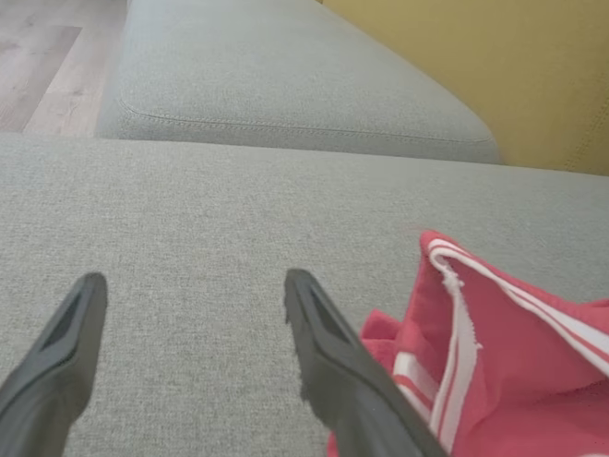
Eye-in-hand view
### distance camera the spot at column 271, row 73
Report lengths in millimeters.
approx. 651 mm

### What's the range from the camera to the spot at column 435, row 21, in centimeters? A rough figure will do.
approx. 95 cm

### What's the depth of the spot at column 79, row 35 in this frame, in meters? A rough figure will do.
approx. 1.94 m

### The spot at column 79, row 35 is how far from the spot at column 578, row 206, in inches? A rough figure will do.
approx. 85 in

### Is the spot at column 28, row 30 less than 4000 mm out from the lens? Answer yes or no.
yes

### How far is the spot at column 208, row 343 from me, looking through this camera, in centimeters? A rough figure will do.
approx. 21 cm

